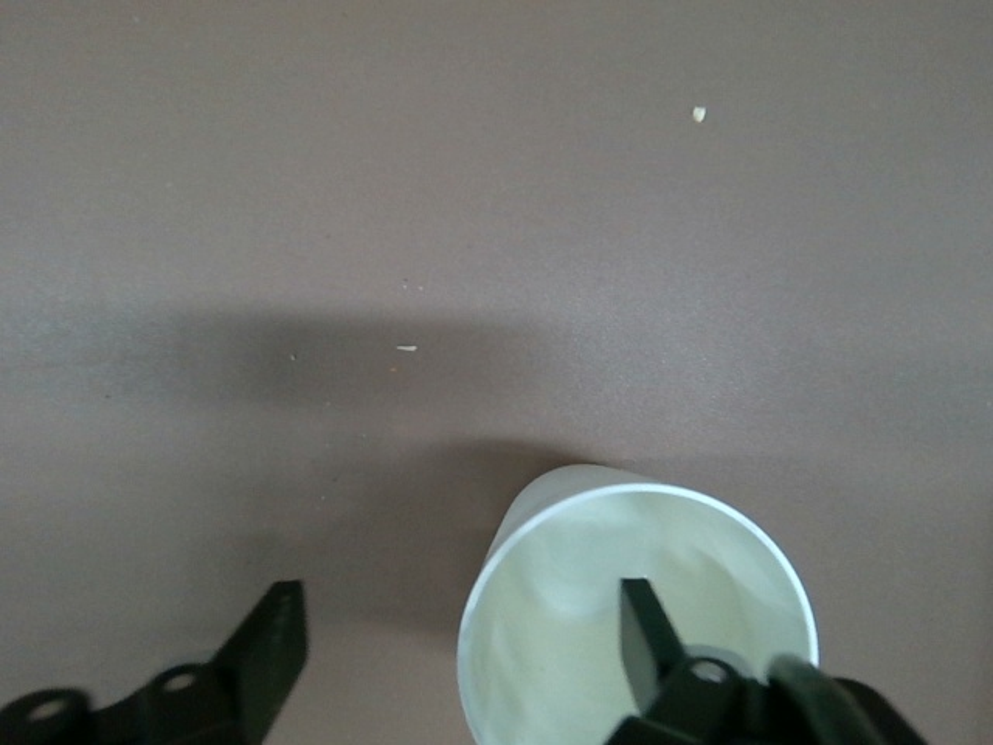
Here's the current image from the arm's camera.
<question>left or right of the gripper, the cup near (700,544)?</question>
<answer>right</answer>
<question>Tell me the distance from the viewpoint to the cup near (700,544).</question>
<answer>approximately 0.187 m</answer>
